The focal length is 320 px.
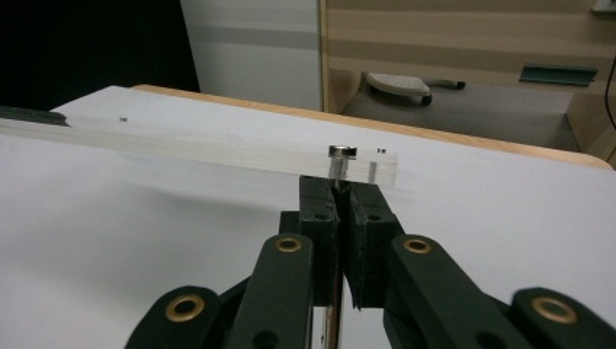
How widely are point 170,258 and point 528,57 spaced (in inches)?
51.91

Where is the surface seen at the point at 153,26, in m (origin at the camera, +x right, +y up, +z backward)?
(-0.587, 0.560, -1.193)

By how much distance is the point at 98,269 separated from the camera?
25.9 cm

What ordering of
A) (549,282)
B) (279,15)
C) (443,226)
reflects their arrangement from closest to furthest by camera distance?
1. (549,282)
2. (443,226)
3. (279,15)

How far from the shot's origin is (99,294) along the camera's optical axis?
0.240 meters

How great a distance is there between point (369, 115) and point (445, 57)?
0.524 meters

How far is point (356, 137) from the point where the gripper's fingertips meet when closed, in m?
0.301

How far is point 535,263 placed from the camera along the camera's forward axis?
241 millimetres

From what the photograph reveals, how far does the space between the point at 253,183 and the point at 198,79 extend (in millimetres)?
1295

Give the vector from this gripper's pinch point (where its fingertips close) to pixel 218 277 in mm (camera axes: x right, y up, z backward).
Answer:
(-78, -74, -135)

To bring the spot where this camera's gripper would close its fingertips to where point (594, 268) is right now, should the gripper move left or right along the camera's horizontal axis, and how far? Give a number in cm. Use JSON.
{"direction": "right", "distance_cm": 20.7}

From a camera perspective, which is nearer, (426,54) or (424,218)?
(424,218)

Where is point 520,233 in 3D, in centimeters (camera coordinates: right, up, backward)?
(18.1, -5.0, -26.6)

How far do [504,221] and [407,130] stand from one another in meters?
0.203

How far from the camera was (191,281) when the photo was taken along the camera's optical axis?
0.805 ft

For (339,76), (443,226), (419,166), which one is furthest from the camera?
(339,76)

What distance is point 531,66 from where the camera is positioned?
3.667ft

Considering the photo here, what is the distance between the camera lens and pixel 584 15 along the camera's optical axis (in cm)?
97.9

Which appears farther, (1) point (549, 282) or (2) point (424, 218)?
(2) point (424, 218)

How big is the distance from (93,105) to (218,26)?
101.9cm

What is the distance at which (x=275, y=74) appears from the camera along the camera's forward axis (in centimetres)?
148.9

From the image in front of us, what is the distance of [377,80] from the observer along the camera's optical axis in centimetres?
184.5

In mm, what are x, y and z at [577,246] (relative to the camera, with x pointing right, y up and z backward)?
(217, -58, -252)

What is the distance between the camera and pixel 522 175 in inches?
12.88

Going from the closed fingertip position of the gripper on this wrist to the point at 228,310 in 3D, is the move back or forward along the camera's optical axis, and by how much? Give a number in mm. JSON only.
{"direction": "back", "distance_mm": 54}

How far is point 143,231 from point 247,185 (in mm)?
108
